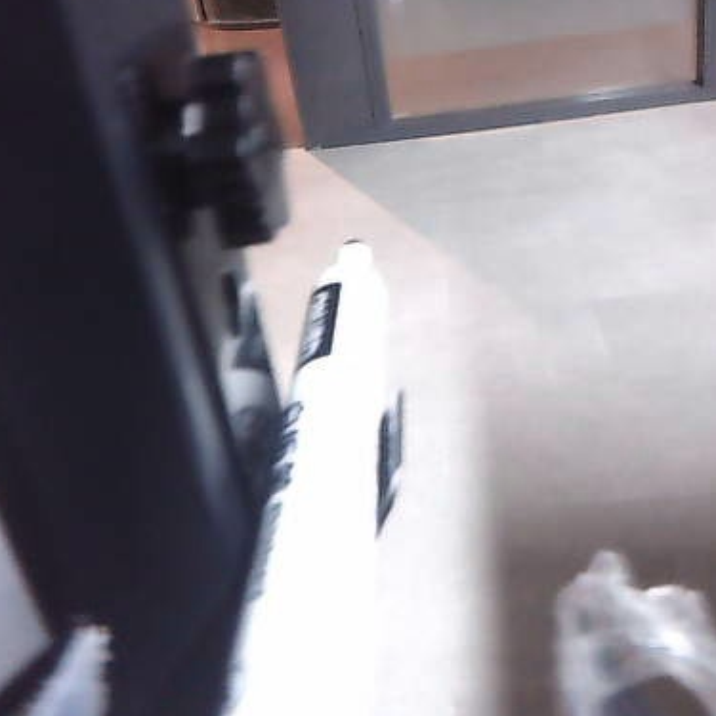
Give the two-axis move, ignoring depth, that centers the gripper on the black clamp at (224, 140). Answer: Needs 0in to the left and 2in up to point at the black clamp at (224, 140).
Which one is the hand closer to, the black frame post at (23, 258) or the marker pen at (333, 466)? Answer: The marker pen — that one's closer.
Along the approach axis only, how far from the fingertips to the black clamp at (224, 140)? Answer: 1in along the approach axis.
